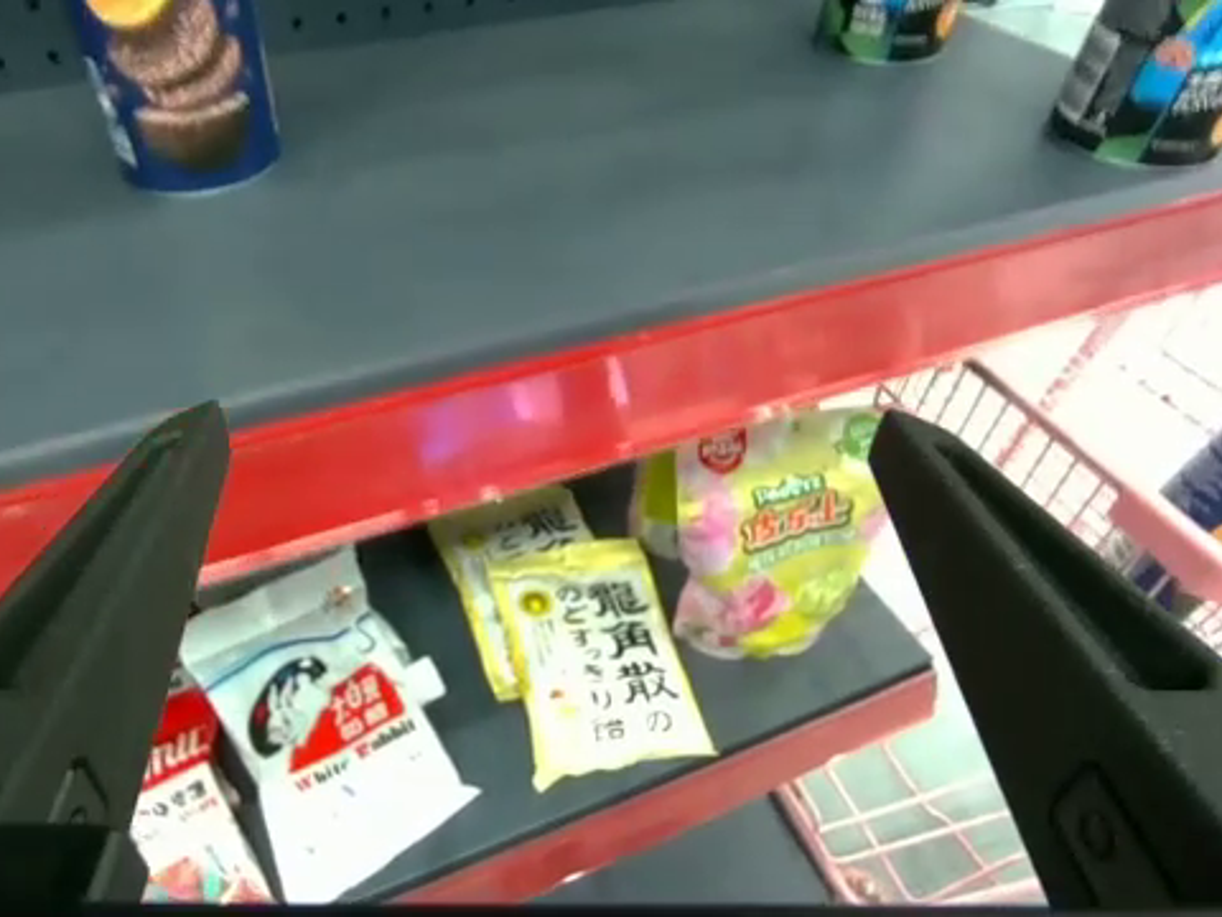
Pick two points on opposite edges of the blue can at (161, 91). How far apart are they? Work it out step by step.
Actual size ≈ 6.5 cm
Opposite edges: (101, 104), (265, 69)
Size in the image = √((265 - 101)² + (104 - 69)²) = 168 px
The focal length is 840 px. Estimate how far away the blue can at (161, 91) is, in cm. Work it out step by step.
Distance = focal length · actual size / size in the image = 840 · 6.5 / 168 = 32.5 cm
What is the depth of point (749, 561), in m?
0.600
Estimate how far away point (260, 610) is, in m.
0.619
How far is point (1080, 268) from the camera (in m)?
0.326
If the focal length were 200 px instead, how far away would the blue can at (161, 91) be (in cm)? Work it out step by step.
Distance = focal length · actual size / size in the image = 200 · 6.5 / 168 = 7.7 cm
